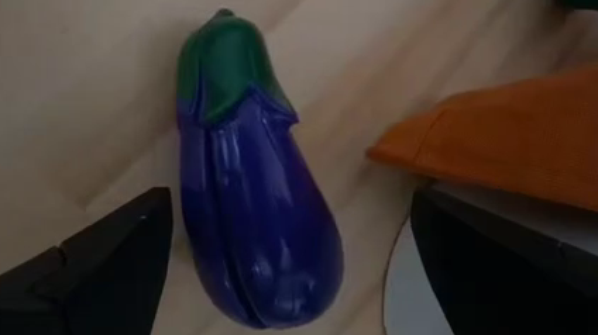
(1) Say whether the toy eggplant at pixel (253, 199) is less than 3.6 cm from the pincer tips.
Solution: Yes
